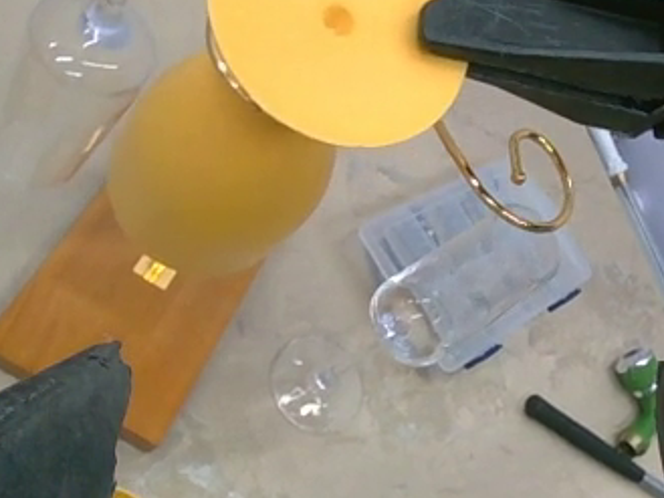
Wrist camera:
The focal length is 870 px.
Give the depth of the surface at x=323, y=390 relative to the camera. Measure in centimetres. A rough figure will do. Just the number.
64
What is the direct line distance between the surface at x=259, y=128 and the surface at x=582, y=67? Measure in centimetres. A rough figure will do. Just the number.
10
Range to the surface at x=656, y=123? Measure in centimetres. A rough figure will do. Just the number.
27
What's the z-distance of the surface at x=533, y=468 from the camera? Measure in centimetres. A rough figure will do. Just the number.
70
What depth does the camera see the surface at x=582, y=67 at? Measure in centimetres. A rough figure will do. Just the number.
24
